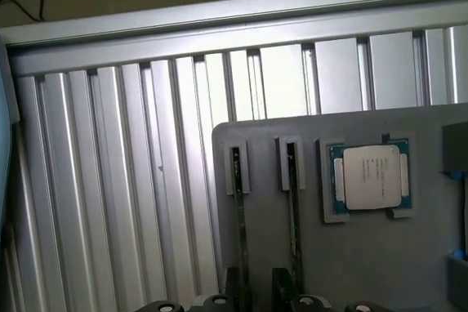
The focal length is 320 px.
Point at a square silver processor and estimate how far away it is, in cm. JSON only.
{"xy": [371, 167], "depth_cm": 21.4}
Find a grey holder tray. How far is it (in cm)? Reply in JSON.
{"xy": [380, 258], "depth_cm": 23.1}
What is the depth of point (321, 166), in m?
0.219
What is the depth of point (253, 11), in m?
0.230
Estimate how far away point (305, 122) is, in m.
0.229
